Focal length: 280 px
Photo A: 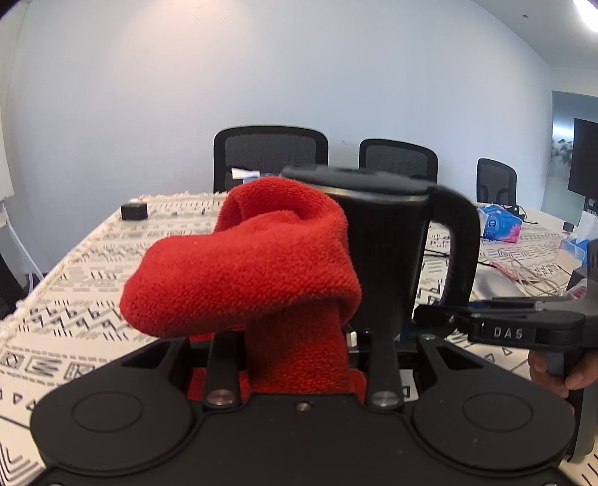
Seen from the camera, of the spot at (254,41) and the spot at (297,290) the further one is the spot at (254,41).
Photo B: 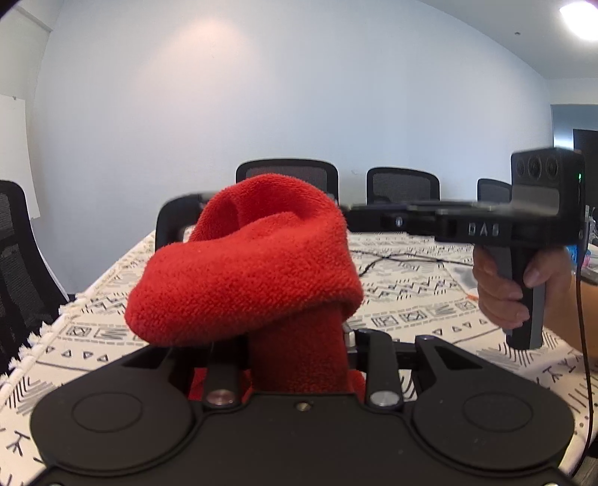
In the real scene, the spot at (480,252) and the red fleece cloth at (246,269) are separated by 17.2 cm, point to point.
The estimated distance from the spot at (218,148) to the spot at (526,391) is 167.0 cm.
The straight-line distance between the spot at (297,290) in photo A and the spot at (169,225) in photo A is 56.8 cm.
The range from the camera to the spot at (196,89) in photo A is 119.1 cm.
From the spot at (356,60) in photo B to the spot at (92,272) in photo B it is 214.4 cm.
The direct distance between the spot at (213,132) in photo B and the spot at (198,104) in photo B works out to 20.9 cm.
